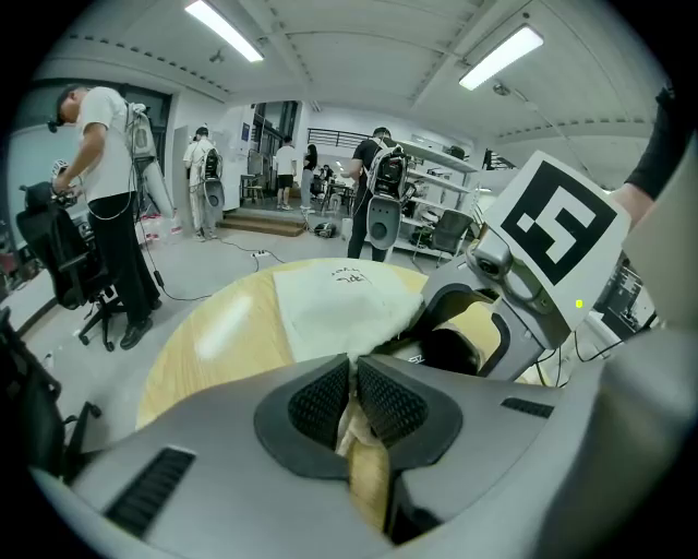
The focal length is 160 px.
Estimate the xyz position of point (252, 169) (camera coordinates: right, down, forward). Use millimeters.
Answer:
(-2783, -3065, 3873)

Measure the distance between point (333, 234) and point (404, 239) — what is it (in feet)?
4.85

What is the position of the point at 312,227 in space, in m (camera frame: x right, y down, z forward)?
(-0.764, -1.009, 3.302)

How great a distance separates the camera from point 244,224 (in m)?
2.76

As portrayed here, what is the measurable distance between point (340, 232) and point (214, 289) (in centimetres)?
257.8

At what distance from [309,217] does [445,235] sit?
2.63 meters

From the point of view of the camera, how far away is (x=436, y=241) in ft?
7.50

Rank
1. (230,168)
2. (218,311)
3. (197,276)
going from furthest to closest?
(230,168), (197,276), (218,311)

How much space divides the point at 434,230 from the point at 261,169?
480.1 centimetres

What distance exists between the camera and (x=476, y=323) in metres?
0.30

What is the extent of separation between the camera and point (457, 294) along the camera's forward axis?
5.89 inches

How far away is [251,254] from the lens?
6.622ft

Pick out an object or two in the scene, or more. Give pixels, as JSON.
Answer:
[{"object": "bag", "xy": [332, 306]}]

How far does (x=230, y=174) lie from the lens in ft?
9.07

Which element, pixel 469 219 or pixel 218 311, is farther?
pixel 469 219

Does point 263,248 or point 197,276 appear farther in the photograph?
point 263,248

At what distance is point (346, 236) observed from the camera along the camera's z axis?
10.353ft

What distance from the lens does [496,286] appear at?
0.11 m
